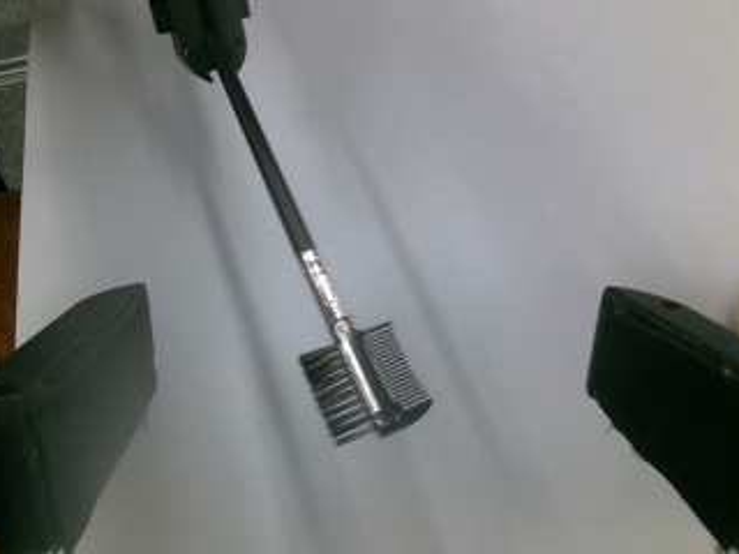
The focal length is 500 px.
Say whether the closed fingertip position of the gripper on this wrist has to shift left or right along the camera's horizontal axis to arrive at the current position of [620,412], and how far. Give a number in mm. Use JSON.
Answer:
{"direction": "right", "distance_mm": 44}

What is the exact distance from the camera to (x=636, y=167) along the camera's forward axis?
0.838ft

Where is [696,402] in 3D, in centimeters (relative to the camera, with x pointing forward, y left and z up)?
(7.5, -4.6, -1.8)

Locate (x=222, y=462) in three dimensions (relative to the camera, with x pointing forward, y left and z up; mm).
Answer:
(180, 54, -68)

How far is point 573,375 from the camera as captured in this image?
0.674 feet

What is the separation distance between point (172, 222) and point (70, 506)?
0.178 metres

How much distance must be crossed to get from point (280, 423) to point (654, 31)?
0.989 feet

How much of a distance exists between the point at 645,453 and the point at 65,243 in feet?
0.749

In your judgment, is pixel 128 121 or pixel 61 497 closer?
pixel 61 497

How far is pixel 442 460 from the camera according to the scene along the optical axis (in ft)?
0.614

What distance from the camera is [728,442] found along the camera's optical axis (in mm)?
71

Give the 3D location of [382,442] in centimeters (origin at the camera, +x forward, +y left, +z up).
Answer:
(18.8, -0.4, -6.2)

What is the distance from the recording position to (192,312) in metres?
0.205

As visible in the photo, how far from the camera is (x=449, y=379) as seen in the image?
0.201 metres

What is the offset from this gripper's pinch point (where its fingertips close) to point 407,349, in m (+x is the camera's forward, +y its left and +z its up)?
(0.092, -0.016, -0.023)

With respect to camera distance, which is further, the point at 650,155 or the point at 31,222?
the point at 650,155

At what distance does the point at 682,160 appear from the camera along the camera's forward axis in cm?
25.9

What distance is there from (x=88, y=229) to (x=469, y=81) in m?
0.208

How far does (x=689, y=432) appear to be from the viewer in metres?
0.077

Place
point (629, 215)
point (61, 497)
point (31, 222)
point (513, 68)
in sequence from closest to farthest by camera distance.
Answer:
point (61, 497) → point (31, 222) → point (629, 215) → point (513, 68)

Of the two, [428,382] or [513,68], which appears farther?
[513,68]

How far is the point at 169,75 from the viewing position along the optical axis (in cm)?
26.5

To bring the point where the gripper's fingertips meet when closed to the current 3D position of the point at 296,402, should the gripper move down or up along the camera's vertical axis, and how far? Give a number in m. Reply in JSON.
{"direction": "down", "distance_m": 0.042}

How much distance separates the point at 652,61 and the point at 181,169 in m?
0.262

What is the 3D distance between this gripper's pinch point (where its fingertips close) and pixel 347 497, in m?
0.099

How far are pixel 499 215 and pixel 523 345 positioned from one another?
0.063m

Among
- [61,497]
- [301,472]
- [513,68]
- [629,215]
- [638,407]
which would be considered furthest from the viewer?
[513,68]
